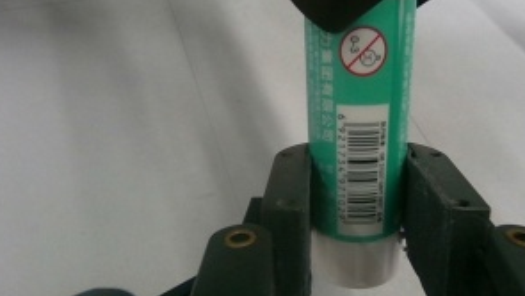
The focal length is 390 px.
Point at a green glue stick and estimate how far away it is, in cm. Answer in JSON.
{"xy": [358, 59], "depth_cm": 7.6}
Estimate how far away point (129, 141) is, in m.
0.166
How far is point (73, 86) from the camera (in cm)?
18.0
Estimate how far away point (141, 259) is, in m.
0.139
